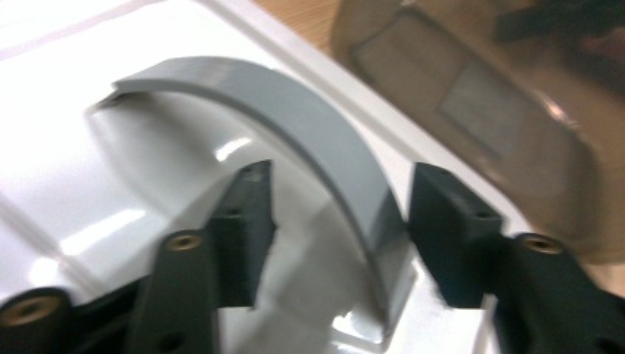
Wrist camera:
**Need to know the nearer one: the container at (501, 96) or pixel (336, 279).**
Pixel (336, 279)

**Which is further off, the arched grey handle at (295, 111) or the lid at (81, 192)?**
The lid

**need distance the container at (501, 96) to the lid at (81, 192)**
25.2 centimetres

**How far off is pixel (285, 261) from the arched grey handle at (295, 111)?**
5.3 centimetres

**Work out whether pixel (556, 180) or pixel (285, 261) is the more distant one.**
Pixel (556, 180)

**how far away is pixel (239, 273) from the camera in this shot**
6.8 centimetres

